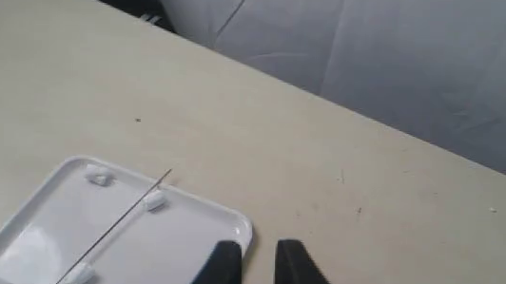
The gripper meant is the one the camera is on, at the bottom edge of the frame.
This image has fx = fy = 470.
* **range to the tray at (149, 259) from gripper tips:** 0.446 m
